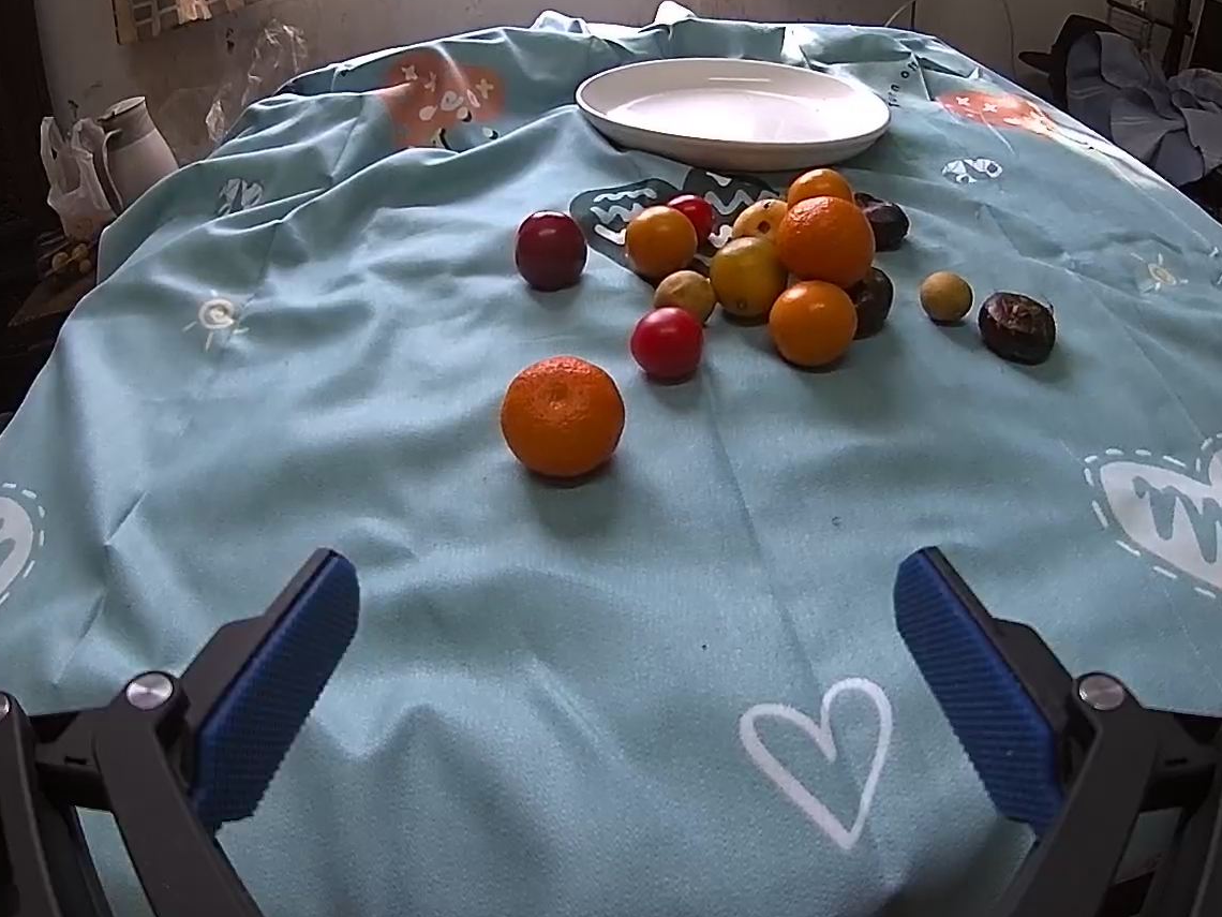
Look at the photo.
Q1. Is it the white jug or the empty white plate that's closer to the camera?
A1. the empty white plate

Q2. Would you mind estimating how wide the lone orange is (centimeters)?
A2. 4.5 cm

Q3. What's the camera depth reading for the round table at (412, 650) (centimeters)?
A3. 18.3 cm

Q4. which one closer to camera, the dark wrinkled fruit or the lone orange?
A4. the lone orange

